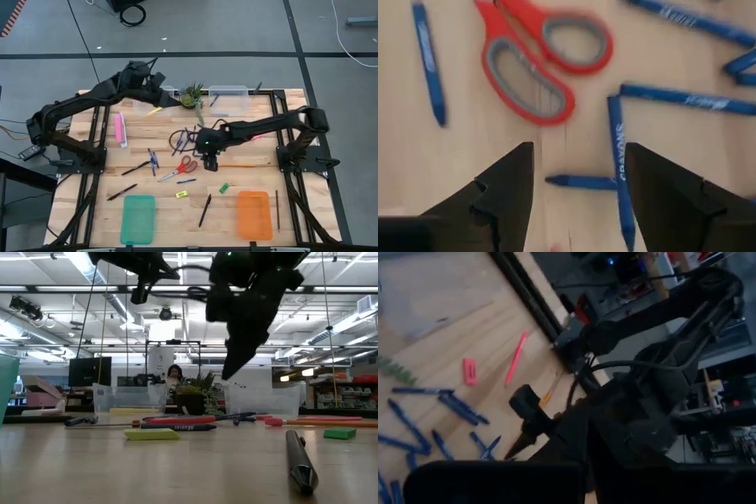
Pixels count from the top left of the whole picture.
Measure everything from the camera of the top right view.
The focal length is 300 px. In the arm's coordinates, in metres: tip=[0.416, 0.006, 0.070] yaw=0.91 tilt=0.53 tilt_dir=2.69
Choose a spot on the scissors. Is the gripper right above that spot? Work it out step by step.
Scissors: at (498, 23)
Where the gripper would land: (586, 152)
Offset right in the image ≈ -0.055 m
Offset up in the image ≈ 0.082 m
Image right, in the arm's axes = (cos(yaw), sin(yaw)) = (cos(0.91), sin(0.91)) = (0.614, 0.790)
Image up, in the arm's axes = (-sin(yaw), cos(yaw)) = (-0.790, 0.614)
Move = offset right * image right + offset up * image up = -0.055 * (0.614, 0.790) + 0.082 * (-0.790, 0.614) = (-0.099, 0.007) m
Target = tip + move = (0.416, 0.006) + (-0.099, 0.007) = (0.317, 0.013) m
Length of the move = sqrt((-0.099)^2 + 0.007^2) = 0.099 m
Lined up (within 0.02 m)? 0.099 >= 0.02, so no
